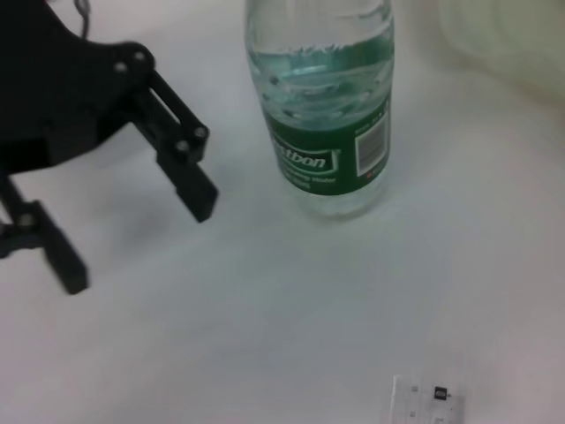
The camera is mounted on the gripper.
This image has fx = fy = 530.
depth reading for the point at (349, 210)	28cm
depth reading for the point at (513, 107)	31cm
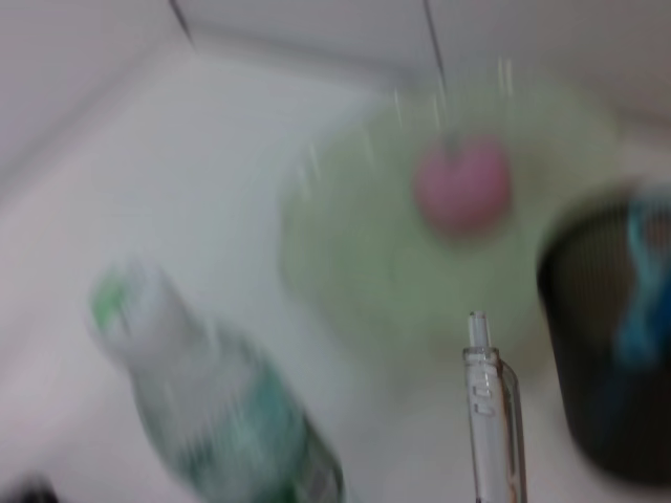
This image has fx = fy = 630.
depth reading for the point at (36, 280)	64cm
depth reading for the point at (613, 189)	44cm
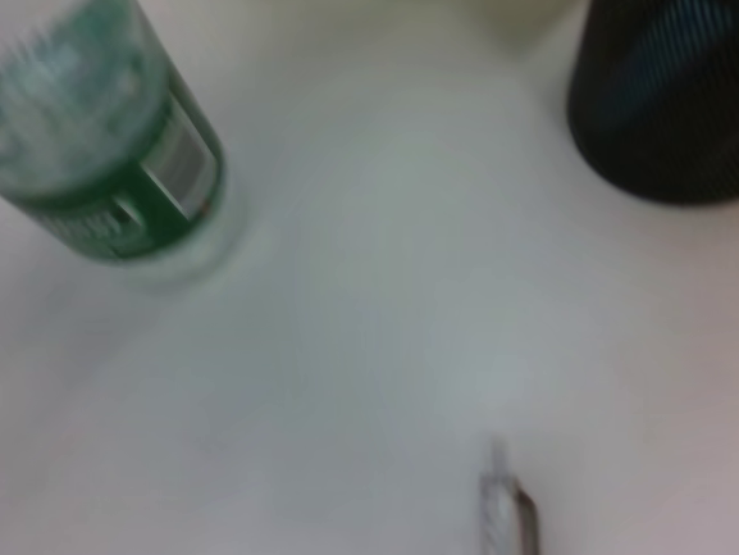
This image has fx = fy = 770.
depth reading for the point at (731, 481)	22cm
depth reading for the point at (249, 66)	30cm
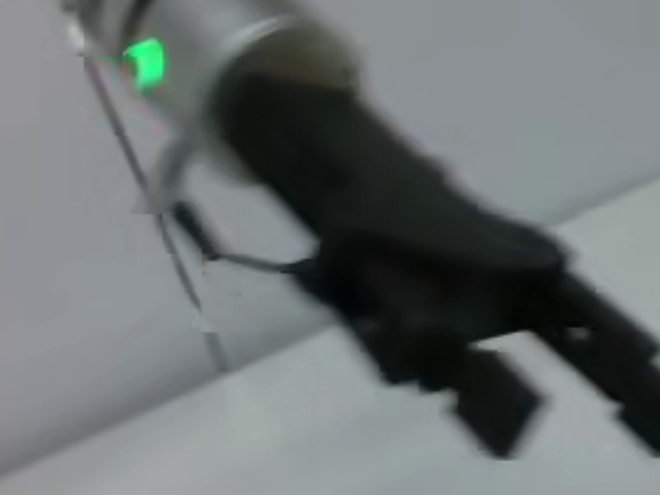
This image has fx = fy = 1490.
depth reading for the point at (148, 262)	94cm
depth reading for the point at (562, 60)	97cm
